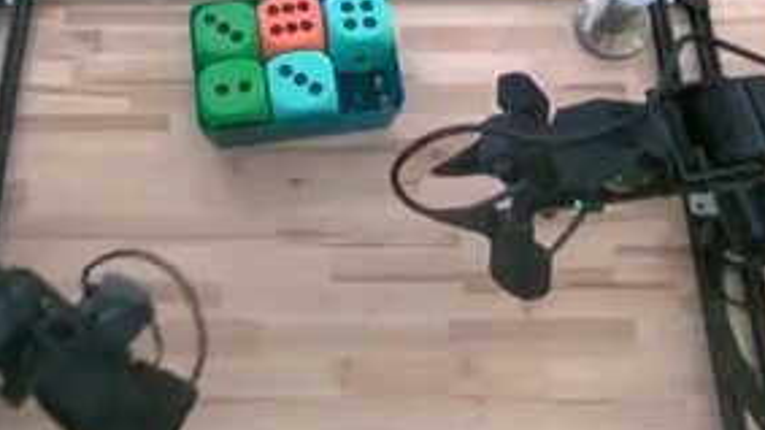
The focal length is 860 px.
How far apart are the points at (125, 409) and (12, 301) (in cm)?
11.7
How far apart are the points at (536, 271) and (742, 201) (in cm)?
35.1
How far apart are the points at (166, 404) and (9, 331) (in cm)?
17.3
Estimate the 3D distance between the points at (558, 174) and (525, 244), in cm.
6.0
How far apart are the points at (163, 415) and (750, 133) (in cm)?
50.9
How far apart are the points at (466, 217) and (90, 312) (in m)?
0.337
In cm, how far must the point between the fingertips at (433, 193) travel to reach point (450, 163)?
3.1
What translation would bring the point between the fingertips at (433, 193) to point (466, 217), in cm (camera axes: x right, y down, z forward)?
2.1, 1.5, -4.8
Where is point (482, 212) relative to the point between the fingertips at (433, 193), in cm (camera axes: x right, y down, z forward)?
3.0, 0.8, -7.0
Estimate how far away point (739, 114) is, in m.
0.615
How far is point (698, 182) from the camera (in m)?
0.612
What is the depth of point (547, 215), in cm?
72.1
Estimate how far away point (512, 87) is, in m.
0.740
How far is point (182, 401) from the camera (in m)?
0.726
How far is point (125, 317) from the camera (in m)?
0.746
